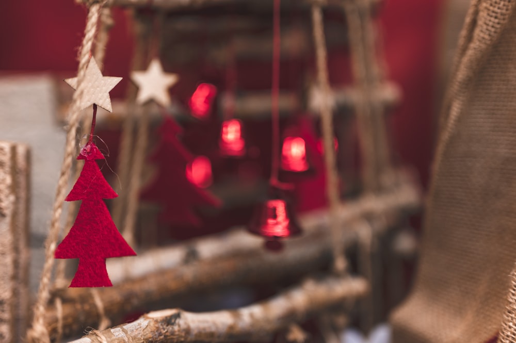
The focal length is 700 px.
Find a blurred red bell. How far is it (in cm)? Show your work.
Position in the image: (274, 220)
Opposite edges: (252, 217), (297, 224)
Size in pixels = sqrt((297 - 252)^2 + (224 - 217)^2) = 46 px
Physical size ≈ 2.8 cm
Depth = focal length * physical size / size in pixels = 700 * 2.8 / 46 = 42.6 cm
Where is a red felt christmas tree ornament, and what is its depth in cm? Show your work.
Position in the image: (92, 224)
Opposite edges: (92, 286), (93, 104)
Size in pixels = sqrt((93 - 92)^2 + (286 - 104)^2) = 182 px
Physical size ≈ 9.1 cm
Depth = focal length * physical size / size in pixels = 700 * 9.1 / 182 = 35.0 cm
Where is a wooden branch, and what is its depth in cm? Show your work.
Position in the image: (224, 262)
Opposite edges: (46, 319), (417, 205)
Size in pixels = sqrt((417 - 46)^2 + (319 - 205)^2) = 388 px
Physical size ≈ 27.9 cm
Depth = focal length * physical size / size in pixels = 700 * 27.9 / 388 = 50.3 cm
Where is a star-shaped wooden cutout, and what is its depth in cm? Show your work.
Position in the image: (95, 87)
Opposite edges: (86, 67), (109, 111)
Size in pixels = sqrt((109 - 86)^2 + (111 - 67)^2) = 50 px
Physical size ≈ 2.5 cm
Depth = focal length * physical size / size in pixels = 700 * 2.5 / 50 = 35.0 cm
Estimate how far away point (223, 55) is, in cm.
62.7
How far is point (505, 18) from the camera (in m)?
0.38
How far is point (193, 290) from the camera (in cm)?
48.3
